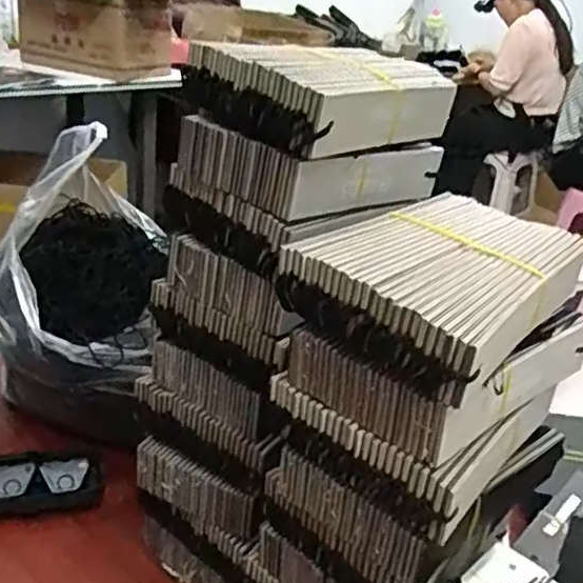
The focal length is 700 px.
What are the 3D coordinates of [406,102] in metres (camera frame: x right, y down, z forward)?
(0.065, -0.106, 0.394)

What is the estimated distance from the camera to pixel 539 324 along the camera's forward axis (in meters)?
0.336

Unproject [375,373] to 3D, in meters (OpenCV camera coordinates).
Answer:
(0.037, 0.036, 0.310)

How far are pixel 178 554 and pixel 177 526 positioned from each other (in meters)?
0.038

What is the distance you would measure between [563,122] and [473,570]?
2647mm

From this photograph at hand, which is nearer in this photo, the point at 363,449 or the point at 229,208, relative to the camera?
the point at 363,449

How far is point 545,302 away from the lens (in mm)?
325

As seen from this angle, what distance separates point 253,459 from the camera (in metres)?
0.421

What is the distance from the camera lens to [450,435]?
30.5 centimetres

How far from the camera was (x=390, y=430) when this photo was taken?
0.316m

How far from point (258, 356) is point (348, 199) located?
10.4 cm

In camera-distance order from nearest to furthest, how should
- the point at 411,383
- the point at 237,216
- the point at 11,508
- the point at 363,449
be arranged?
the point at 411,383, the point at 363,449, the point at 237,216, the point at 11,508

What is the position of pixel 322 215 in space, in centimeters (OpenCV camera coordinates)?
(1.7, -4.1, 38.0)

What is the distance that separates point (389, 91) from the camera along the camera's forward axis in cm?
37.7

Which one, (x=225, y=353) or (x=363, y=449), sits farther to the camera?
(x=225, y=353)

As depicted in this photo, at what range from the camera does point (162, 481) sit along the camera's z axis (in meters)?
0.463

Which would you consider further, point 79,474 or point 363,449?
point 79,474

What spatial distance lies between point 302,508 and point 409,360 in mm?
131

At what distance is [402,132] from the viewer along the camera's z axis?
402 millimetres

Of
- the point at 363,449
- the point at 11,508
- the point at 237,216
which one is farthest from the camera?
the point at 11,508

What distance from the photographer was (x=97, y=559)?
0.494m

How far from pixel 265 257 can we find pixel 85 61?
202.5 cm
